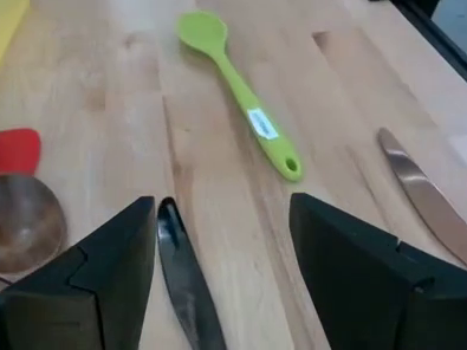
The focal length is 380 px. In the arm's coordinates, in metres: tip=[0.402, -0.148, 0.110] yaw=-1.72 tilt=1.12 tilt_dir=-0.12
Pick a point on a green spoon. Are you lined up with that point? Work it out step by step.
Green spoon: pixel (239, 90)
Where the gripper would land, going straight down: (217, 334)
Error right in the image ~ 0.025 m
Error up in the image ~ 0.165 m
Image right, in the arm's axes = (cos(yaw), sin(yaw)) = (cos(-1.72), sin(-1.72)) = (-0.149, -0.989)
Image up, in the arm's axes = (-sin(yaw), cos(yaw)) = (0.989, -0.149)
Move = error right * image right + error up * image up = 0.025 * (-0.149, -0.989) + 0.165 * (0.989, -0.149) = (0.159, -0.049) m
Goal = tip + move = (0.402, -0.148) + (0.159, -0.049) = (0.561, -0.197) m
Length of the move = sqrt(0.159**2 + (-0.049)**2) = 0.166 m
Lined up (within 0.02 m)? 0.166 >= 0.02, so no
